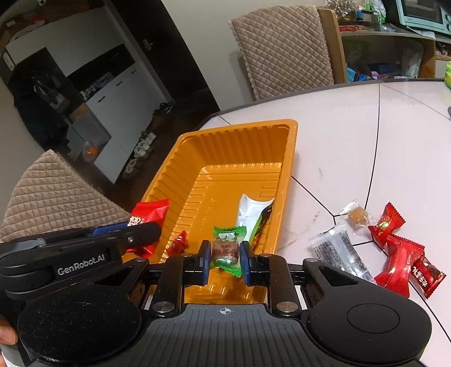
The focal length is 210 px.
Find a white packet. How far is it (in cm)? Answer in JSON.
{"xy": [254, 213], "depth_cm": 27.3}
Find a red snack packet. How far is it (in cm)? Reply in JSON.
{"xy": [398, 272], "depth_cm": 14.5}
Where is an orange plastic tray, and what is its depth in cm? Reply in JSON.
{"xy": [210, 167], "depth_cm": 39.7}
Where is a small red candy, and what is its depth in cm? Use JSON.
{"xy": [390, 221], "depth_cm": 18.8}
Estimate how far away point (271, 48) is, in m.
0.822
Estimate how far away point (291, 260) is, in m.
0.237
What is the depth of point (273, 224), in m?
0.200
